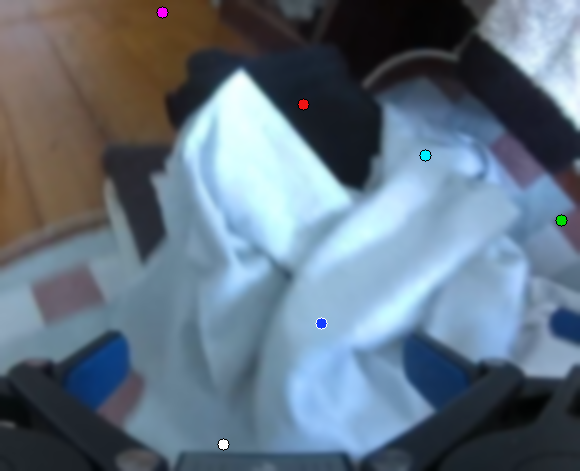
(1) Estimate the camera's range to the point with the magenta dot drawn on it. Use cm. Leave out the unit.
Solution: 96
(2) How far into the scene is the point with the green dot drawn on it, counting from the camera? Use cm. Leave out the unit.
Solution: 44
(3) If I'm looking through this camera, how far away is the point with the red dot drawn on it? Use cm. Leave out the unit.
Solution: 39
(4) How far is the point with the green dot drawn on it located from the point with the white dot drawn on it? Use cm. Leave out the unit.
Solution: 44
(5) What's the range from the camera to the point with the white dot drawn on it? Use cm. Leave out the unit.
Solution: 32
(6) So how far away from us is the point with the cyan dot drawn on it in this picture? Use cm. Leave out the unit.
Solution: 32
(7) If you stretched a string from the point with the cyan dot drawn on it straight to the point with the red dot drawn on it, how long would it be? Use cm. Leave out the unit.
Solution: 13
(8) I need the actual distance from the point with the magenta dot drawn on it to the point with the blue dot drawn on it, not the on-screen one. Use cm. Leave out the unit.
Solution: 102
